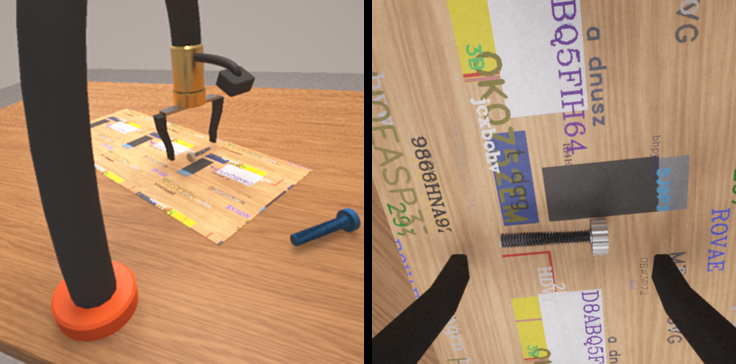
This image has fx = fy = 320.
[request] Which object lies further away from the lens, point 577,349 or point 704,97?
[reply] point 577,349
[request] how far is it the bolt @ 576,236 to point 653,177
(Unit: inches)
[reply] 2.0 inches
[request] What's the camera depth reading for the bolt @ 576,236, in inches?
[reply] 6.3 inches
